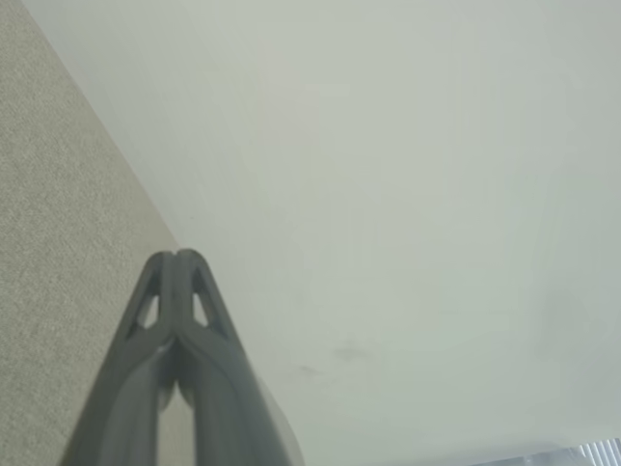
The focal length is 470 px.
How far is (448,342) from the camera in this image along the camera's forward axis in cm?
96.2

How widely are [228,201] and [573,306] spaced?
64.4 centimetres

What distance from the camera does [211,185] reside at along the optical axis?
0.67 m

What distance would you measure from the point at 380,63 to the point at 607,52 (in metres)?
0.27

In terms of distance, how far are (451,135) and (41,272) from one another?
0.59m

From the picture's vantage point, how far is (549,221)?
31.94 inches

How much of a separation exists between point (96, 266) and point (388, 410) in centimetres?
93.7

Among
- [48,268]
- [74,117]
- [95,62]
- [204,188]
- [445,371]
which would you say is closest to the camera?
[48,268]

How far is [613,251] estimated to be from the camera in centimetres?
86.8

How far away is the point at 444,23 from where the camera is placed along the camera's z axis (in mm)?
593

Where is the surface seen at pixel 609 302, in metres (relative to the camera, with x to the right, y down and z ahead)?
(0.510, 0.120, 0.947)

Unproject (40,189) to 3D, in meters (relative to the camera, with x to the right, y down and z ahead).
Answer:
(-0.152, -0.026, 0.244)

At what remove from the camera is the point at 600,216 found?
0.82 metres

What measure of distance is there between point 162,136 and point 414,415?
2.749 ft

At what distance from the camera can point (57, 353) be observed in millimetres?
216

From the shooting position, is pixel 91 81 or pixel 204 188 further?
pixel 204 188

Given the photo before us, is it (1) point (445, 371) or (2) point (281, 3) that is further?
(1) point (445, 371)

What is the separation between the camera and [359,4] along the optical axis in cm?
56.2

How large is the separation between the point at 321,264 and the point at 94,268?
547mm

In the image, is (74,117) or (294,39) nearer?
(74,117)

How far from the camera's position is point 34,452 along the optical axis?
185mm

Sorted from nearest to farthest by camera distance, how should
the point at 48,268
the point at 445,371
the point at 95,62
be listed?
the point at 48,268, the point at 95,62, the point at 445,371

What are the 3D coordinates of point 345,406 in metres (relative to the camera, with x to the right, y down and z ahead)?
(0.073, 0.371, 1.063)
